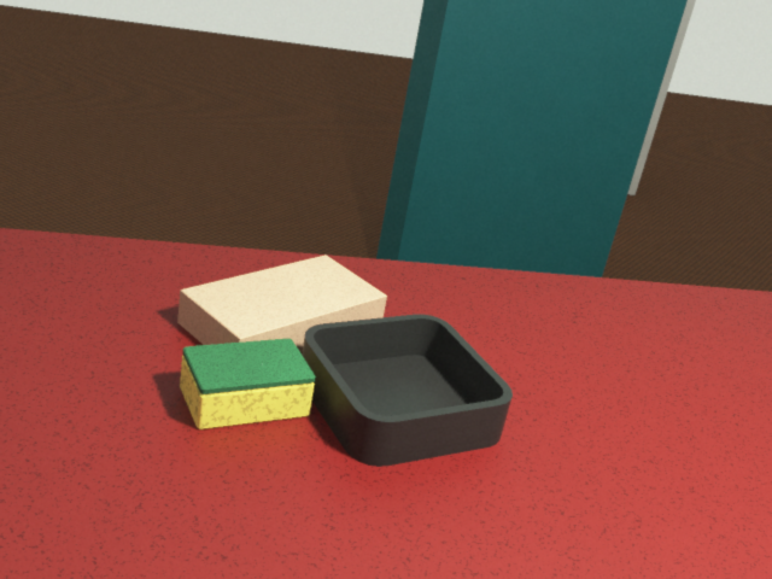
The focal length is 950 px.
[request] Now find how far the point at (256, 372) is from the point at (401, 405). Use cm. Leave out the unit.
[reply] 12.8
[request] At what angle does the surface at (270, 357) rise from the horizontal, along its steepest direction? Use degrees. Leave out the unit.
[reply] 0
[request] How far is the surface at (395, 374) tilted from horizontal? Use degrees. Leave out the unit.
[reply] 0
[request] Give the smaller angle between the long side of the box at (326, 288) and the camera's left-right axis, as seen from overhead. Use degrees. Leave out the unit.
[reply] 43
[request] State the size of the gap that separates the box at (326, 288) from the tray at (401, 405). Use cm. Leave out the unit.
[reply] 2.0
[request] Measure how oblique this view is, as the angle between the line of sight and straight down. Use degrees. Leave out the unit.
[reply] 63
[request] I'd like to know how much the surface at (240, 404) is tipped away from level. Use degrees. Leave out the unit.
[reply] 90
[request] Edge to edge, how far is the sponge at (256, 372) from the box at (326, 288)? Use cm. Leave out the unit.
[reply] 1.1
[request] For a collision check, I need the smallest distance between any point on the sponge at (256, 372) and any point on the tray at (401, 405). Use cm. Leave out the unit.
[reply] 0.8
